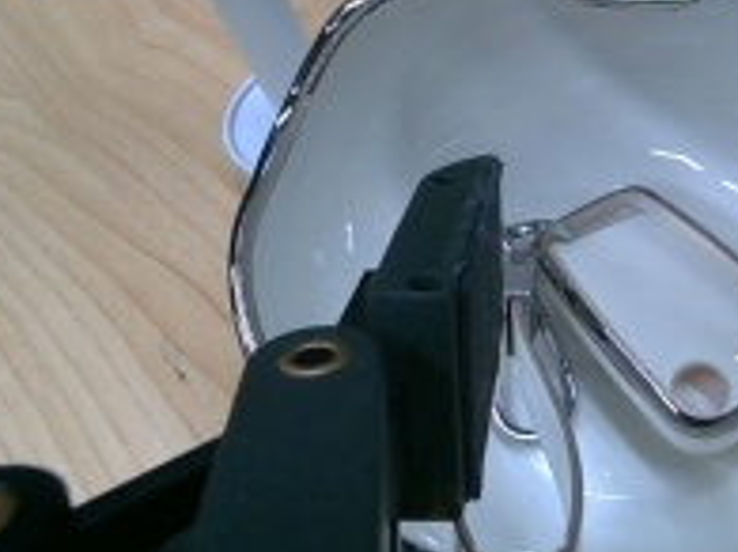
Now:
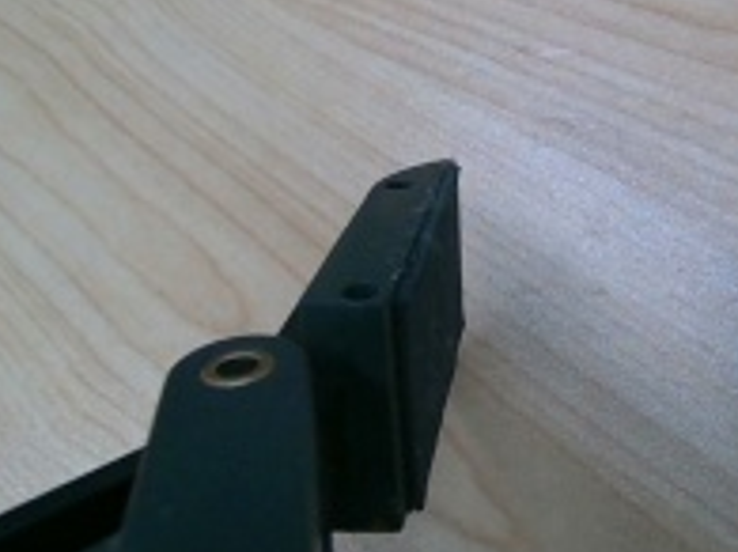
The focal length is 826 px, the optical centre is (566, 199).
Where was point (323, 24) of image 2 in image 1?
out of view
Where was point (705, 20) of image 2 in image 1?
out of view
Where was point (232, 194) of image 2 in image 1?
out of view
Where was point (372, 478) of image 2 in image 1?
on the gripper
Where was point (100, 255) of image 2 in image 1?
out of view
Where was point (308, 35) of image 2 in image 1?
out of view
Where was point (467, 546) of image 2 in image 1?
out of view
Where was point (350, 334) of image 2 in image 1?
on the gripper
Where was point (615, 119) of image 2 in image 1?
out of view
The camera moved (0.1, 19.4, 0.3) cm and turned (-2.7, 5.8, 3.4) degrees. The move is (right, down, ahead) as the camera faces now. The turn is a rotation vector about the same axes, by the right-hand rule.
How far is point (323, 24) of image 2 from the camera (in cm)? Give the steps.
In image 1: out of view, so can't triangulate
Estimated depth ≈ 14.4 cm
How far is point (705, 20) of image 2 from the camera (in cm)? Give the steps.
In image 1: out of view, so can't triangulate
Estimated depth ≈ 13.7 cm
